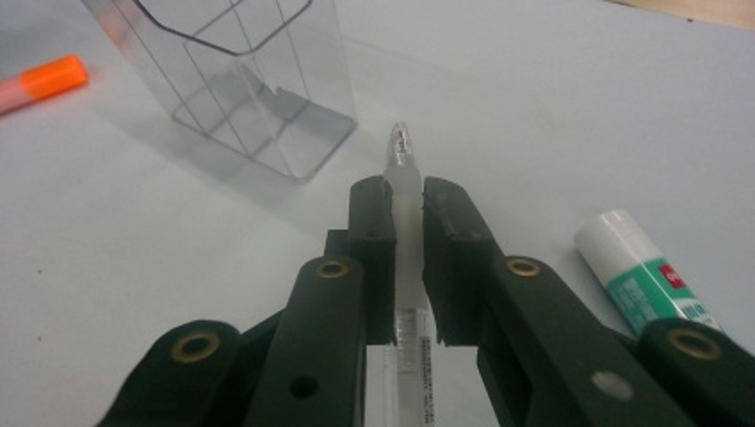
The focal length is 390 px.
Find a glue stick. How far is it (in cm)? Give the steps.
Location: (643, 274)
Edges: (616, 305), (669, 263)
Apparent span = sqrt((669 - 616)^2 + (305 - 263)^2) = 68 px
Physical span ≈ 2.6 cm
Depth = focal length * physical span / apparent span = 390 * 2.6 / 68 = 14.9 cm
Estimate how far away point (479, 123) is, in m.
0.24
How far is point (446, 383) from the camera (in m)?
0.16
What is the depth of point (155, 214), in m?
0.22
